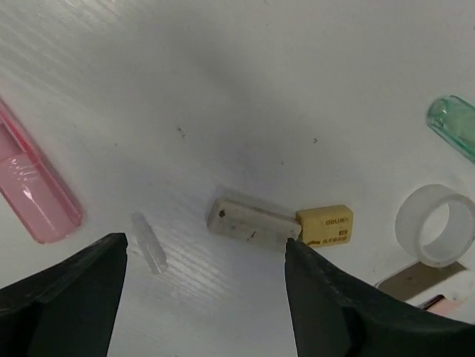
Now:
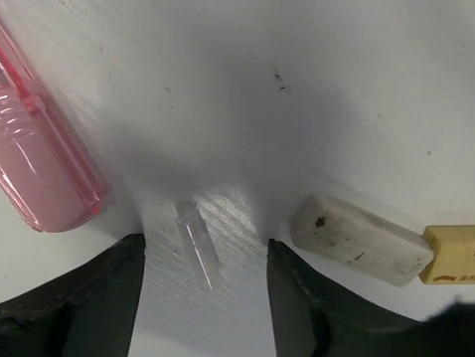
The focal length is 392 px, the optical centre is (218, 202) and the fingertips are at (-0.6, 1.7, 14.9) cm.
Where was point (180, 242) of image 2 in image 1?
[135, 240]
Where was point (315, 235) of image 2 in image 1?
[221, 222]
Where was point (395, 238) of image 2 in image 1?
[274, 219]
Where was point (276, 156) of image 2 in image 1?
[189, 177]
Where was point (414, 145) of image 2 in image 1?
[272, 160]
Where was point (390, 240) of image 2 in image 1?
[270, 220]
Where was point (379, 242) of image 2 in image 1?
[263, 222]
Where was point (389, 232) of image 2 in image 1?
[269, 215]
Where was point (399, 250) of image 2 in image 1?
[278, 226]
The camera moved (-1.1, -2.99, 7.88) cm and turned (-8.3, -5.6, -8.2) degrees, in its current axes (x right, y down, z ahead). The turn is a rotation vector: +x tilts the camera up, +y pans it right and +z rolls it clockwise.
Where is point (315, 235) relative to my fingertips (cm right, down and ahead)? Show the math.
Match in image 1: (221, 222)
Lens distortion: small
Corrected for the turn = (221, 222) rotated by (8.3, 5.6, 8.2) degrees = (261, 168)
Shift in y = 168 - 235 = -67 px
Pixels from centre = 168 - 202 = -34 px
Depth = (focal length * move down - pixels from centre * move ahead) / shift = (392 * (-2.99) - (-34) * 7.88) / (-67) = (-1172.08 - (-267.92)) / (-67) = -904.16 / (-67) = 13.5 cm
Right of the camera = (x - centre x) * depth / focal length = (315 - 218) * 13.5 / 392 = 3.3 cm
Down from the camera = (y - centre y) * depth / focal length = (235 - 202) * 13.5 / 392 = 1.1 cm
Offset = (right, down, depth) - fingertips = (3.3, 1.1, 13.5) - (-0.6, 1.7, 14.9) = (3.9, -0.6, -1.4) cm
Would the fingertips close on that exact spot? maybe
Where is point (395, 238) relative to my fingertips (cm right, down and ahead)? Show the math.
Match in image 1: (274, 219)
Lens distortion: small
Corrected for the turn = (274, 219) rotated by (8.3, 5.6, 8.2) degrees = (315, 173)
Shift in x = 315 - 395 = -80 px
Pixels from centre = 315 - 218 = 97 px
Depth = (focal length * move right - pixels from centre * move ahead) / shift = (392 * (-1.1) - 97 * 7.88) / (-80) = (-431.2 - 764.36) / (-80) = -1195.56 / (-80) = 14.9 cm
Right of the camera = (x - centre x) * depth / focal length = (395 - 218) * 14.9 / 392 = 6.7 cm
Down from the camera = (y - centre y) * depth / focal length = (238 - 202) * 14.9 / 392 = 1.4 cm
Offset = (right, down, depth) - fingertips = (6.7, 1.4, 14.9) - (-0.6, 1.7, 14.9) = (7.3, -0.3, 0.0) cm
Would the fingertips close on that exact spot? no
